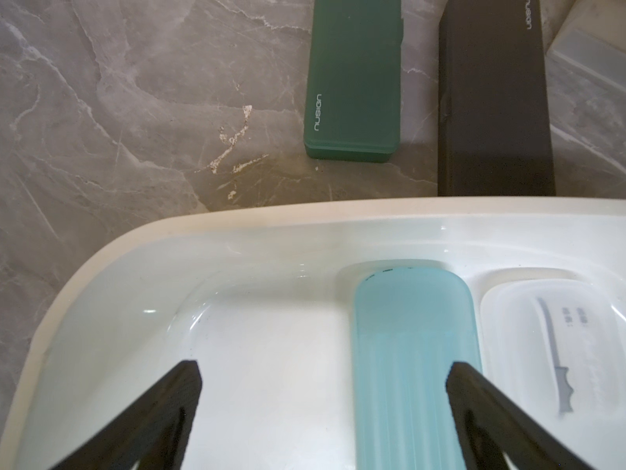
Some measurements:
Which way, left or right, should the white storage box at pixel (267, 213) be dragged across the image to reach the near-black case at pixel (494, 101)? right
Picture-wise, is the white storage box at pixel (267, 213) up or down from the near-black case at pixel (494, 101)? down
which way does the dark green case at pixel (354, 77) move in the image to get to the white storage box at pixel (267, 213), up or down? down
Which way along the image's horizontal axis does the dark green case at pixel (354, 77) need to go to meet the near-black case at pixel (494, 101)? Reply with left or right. right
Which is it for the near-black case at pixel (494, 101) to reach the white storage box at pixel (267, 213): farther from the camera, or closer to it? closer
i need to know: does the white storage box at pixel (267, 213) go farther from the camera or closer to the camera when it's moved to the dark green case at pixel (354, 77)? farther
